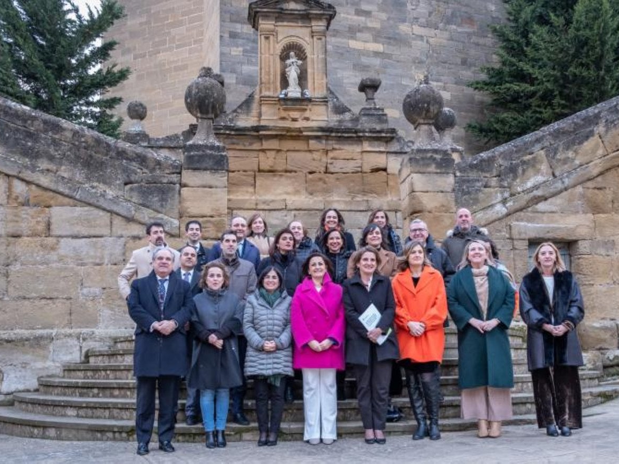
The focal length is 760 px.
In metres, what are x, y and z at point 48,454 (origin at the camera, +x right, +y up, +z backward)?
(-2.16, -1.85, -6.39)

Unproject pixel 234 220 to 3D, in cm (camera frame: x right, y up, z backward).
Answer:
(-77, 12, -788)

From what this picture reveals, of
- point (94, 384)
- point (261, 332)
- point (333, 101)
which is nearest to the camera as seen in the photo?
point (261, 332)

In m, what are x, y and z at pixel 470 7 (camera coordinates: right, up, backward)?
(4.96, 6.92, -23.34)

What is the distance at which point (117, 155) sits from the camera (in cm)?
953

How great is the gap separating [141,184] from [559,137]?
5.67 m

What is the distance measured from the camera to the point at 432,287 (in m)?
6.61

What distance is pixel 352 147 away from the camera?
43.0 ft

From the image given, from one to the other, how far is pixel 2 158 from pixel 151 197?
1831 millimetres

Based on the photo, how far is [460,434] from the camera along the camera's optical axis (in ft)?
21.9

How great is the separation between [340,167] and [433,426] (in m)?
7.09

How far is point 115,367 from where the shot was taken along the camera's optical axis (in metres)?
8.18

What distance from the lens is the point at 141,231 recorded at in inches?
373

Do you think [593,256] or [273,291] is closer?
[273,291]

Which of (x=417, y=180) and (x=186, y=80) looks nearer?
(x=417, y=180)

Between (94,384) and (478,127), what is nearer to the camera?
(94,384)

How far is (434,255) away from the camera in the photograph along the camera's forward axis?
7586 mm

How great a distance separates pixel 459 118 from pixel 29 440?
1771 cm

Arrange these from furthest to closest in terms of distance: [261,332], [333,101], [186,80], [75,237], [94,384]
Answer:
1. [186,80]
2. [333,101]
3. [75,237]
4. [94,384]
5. [261,332]

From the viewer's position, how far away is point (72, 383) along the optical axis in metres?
8.08

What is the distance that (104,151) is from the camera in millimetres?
9520

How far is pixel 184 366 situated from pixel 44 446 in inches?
61.9

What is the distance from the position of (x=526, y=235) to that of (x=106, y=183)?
556cm
